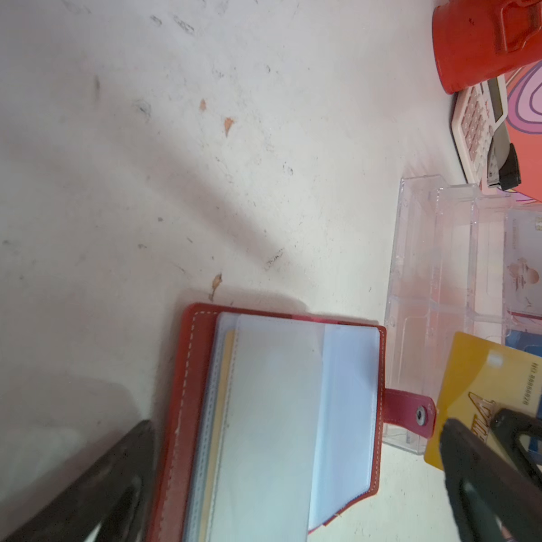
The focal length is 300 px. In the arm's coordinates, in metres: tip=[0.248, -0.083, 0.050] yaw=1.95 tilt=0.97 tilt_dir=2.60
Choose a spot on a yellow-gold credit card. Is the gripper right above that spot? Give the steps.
Yellow-gold credit card: pixel (493, 377)
Where the gripper would land: (219, 407)
Error right in the image ≈ 0.167 m
Error up in the image ≈ -0.013 m, ignoring height (the point only appears above the landing spot because of the viewpoint)
Image right, in the arm's axes = (cos(yaw), sin(yaw)) = (cos(1.95), sin(1.95)) = (-0.370, 0.929)
Image up, in the arm's axes = (-sin(yaw), cos(yaw)) = (-0.929, -0.370)
Move = error right × image right + error up × image up = 0.167 × (-0.370, 0.929) + (-0.013) × (-0.929, -0.370) = (-0.050, 0.160) m
New position = tip + move = (0.248, -0.083) + (-0.050, 0.160) = (0.198, 0.077) m
Distance to move = √((-0.050)² + 0.160²) = 0.168 m
Lined up (within 0.02 m)? 0.168 ≥ 0.02, so no
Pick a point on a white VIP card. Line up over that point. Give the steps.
White VIP card: pixel (541, 273)
Where the gripper would land: (219, 407)
Error right in the image ≈ 0.277 m
Error up in the image ≈ 0.053 m
Image right, in the arm's axes = (cos(yaw), sin(yaw)) = (cos(1.95), sin(1.95)) = (-0.370, 0.929)
Image up, in the arm's axes = (-sin(yaw), cos(yaw)) = (-0.929, -0.370)
Move = error right × image right + error up × image up = 0.277 × (-0.370, 0.929) + 0.053 × (-0.929, -0.370) = (-0.152, 0.238) m
New position = tip + move = (0.248, -0.083) + (-0.152, 0.238) = (0.096, 0.155) m
Distance to move = √((-0.152)² + 0.238²) = 0.282 m
Lined up already (within 0.02 m)? 0.282 ≥ 0.02, so no
